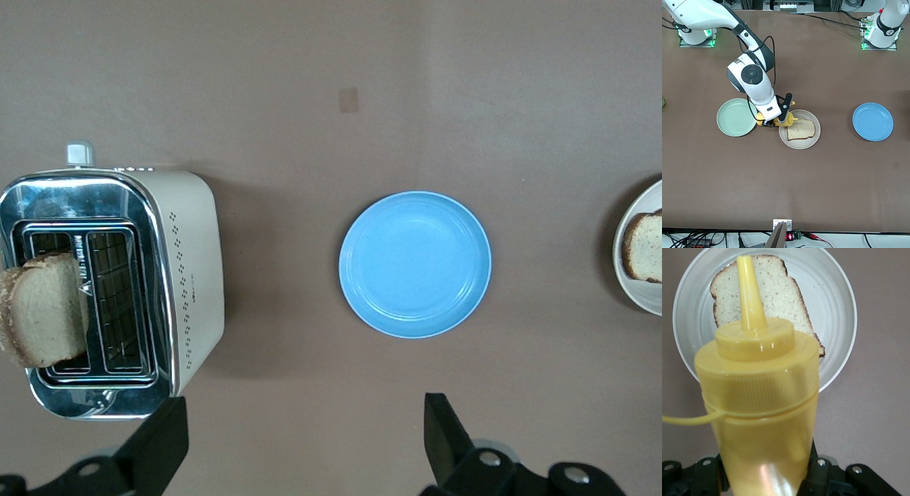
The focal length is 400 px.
how far ahead of the gripper tips is the toaster at (113,284) along its axis
1: 0.128 m
2: 0.233 m
2
Looking at this frame, should the TCP go left to align with the toaster at (113,284)?
1: Yes
2: No
1
